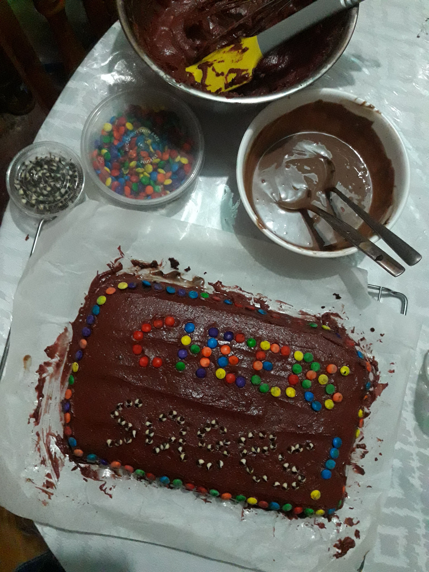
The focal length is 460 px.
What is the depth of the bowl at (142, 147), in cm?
46.8
